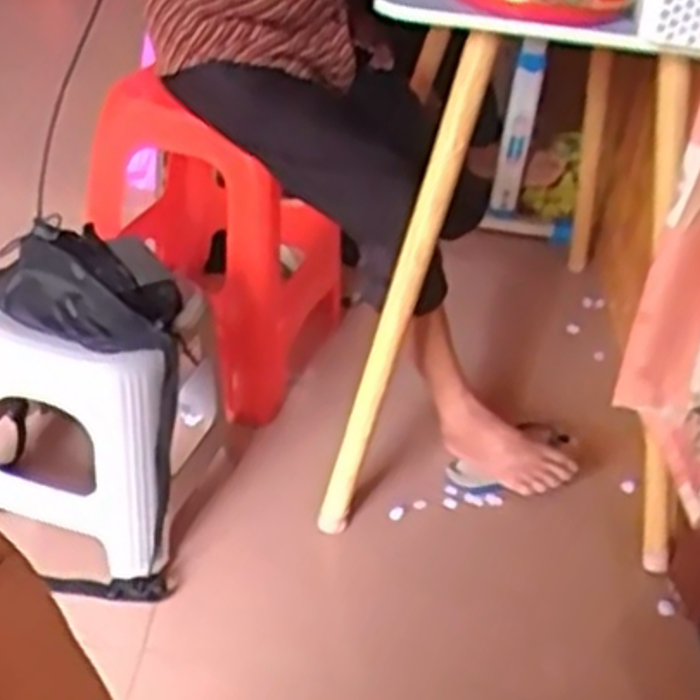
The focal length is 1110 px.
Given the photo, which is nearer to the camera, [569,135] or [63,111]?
[63,111]

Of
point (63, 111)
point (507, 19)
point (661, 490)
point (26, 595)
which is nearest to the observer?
point (26, 595)

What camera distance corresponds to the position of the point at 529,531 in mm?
1684

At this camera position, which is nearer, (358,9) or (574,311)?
(358,9)

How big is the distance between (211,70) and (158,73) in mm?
102

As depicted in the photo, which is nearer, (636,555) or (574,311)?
(636,555)

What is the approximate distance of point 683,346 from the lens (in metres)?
1.312

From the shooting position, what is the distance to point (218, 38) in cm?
149.3

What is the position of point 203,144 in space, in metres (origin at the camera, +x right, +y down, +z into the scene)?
(-0.210, -0.294, 1.582)

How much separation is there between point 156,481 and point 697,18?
0.833 metres

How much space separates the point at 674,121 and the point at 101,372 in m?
0.743

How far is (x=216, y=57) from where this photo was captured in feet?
4.875

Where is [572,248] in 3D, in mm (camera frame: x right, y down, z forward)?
(529, -242, 2623)

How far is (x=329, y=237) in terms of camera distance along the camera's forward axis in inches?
76.70

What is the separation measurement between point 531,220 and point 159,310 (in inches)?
52.81

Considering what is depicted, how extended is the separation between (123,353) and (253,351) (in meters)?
0.433

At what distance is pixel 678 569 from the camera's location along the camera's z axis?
156.3cm

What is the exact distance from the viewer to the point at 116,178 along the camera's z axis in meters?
1.682

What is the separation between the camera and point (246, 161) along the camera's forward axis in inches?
62.05

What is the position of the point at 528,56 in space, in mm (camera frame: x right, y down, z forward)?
(389, -642, 2410)

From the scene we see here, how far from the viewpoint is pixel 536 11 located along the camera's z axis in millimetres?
1194

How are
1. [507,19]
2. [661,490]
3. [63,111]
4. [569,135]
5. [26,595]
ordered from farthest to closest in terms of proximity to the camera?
[569,135] > [63,111] > [661,490] > [507,19] > [26,595]

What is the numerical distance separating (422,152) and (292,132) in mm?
229
